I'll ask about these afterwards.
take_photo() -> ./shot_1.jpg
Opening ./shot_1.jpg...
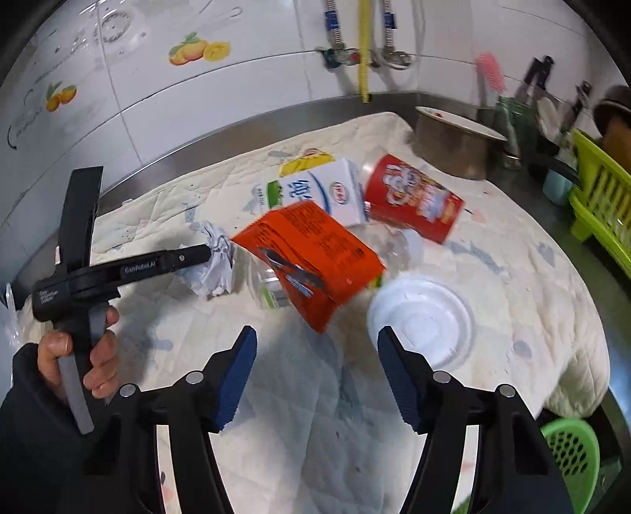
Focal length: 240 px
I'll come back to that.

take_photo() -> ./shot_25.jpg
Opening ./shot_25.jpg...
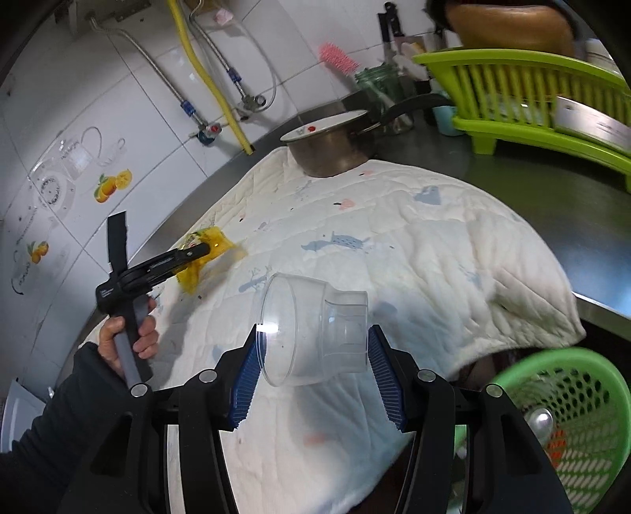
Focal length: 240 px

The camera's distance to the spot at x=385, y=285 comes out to 22.2 centimeters.
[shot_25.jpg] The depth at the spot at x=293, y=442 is 16.0 centimeters.
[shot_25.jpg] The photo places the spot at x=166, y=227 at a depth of 45.4 centimeters.
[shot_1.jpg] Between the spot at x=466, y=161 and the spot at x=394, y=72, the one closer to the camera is the spot at x=466, y=161.
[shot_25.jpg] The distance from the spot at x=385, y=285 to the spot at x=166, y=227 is 46.6 centimeters.
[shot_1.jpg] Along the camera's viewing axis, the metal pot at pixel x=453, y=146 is 32.2 centimeters out.
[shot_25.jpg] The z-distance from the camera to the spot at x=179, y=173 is 45.6 centimeters.
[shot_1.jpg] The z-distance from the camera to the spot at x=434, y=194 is 22.1 centimeters.
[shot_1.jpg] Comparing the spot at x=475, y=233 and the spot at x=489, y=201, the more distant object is the spot at x=489, y=201.
